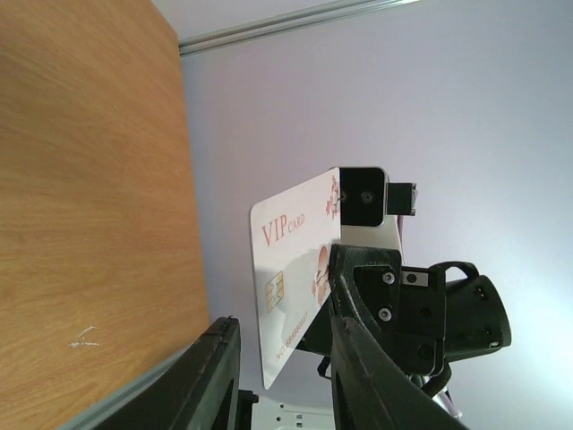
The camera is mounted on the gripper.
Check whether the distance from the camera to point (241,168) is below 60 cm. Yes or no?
no
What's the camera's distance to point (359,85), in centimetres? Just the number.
80.4
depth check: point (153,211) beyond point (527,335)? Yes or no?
no
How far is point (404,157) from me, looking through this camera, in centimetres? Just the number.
77.2
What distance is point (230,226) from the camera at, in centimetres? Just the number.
81.6
